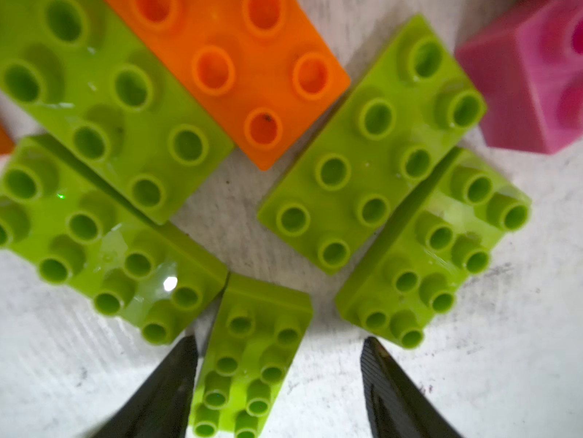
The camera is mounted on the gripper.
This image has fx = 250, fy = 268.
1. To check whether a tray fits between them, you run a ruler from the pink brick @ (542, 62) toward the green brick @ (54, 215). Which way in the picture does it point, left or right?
left
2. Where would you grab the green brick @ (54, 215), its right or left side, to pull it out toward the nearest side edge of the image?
left
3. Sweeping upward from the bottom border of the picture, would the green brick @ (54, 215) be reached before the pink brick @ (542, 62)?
yes
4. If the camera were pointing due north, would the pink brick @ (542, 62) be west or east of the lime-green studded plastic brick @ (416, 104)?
east
